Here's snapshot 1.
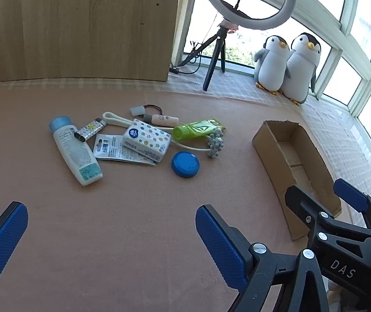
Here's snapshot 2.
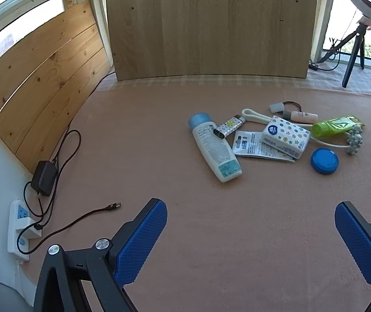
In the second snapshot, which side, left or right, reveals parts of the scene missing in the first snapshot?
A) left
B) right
A
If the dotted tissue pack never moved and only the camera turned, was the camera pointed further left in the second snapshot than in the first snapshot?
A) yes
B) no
A
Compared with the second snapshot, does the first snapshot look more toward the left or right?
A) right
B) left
A
